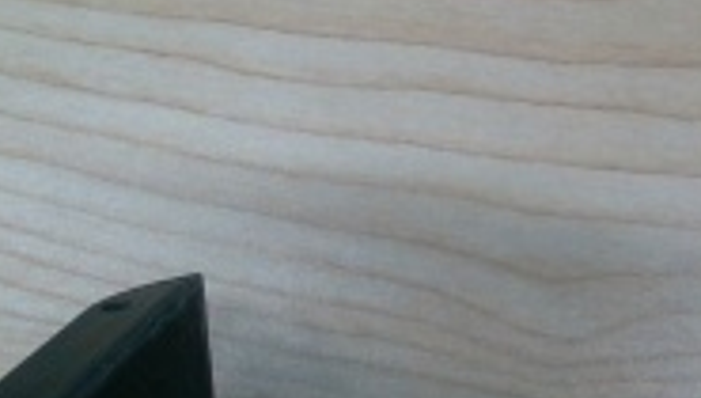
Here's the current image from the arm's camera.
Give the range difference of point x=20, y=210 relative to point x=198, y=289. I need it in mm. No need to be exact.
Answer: 38mm
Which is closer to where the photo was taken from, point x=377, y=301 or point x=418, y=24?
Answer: point x=377, y=301
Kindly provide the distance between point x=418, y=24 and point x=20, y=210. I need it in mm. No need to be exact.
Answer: 66mm
